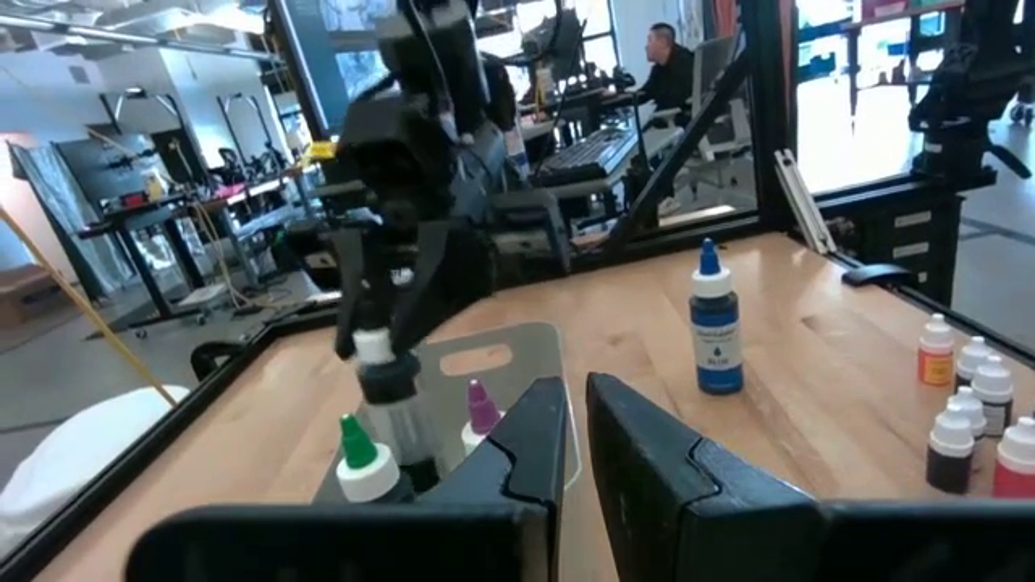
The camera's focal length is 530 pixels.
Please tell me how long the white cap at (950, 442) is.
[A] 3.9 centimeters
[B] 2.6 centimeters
B
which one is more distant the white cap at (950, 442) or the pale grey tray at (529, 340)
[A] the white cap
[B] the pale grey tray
B
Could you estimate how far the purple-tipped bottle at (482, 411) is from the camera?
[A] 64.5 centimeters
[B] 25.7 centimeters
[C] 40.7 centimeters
B
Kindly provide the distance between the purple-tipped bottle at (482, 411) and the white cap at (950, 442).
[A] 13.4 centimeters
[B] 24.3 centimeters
B
